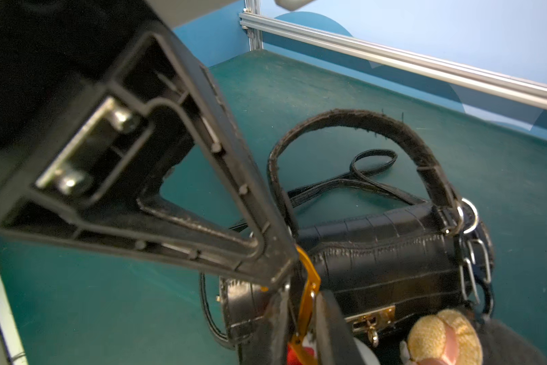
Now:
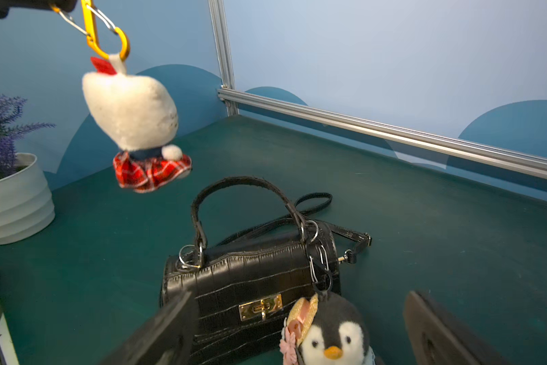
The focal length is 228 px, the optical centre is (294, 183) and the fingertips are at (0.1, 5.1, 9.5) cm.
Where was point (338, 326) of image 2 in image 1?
out of view
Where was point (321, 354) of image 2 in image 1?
out of view
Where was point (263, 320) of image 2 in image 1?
[374, 344]
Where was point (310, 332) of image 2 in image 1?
out of view
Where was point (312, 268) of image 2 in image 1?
[462, 275]
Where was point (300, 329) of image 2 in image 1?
out of view
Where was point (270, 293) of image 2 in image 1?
[380, 305]
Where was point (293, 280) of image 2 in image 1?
[416, 287]
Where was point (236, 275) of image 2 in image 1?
[338, 279]
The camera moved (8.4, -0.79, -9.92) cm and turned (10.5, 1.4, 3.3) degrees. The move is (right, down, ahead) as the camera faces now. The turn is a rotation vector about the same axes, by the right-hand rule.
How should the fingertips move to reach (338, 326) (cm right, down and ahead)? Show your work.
Match in image 1: out of view, so can't triangulate
Depth by eye ≈ 19.6 cm
Right of the camera ≈ 3.8 cm
Down from the camera ≈ 11.5 cm
Offset = (right, down, depth) - fingertips = (3.8, 11.5, 19.6) - (0.1, 5.1, 9.5) = (3.7, 6.4, 10.1) cm
Between the fingers? no
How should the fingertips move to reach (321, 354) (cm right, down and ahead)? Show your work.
Match in image 1: out of view, so can't triangulate
Depth by eye ≈ 19.0 cm
Right of the camera ≈ 2.3 cm
Down from the camera ≈ 13.3 cm
Offset = (right, down, depth) - fingertips = (2.3, 13.3, 19.0) - (0.1, 5.1, 9.5) = (2.2, 8.2, 9.5) cm
Between the fingers? no
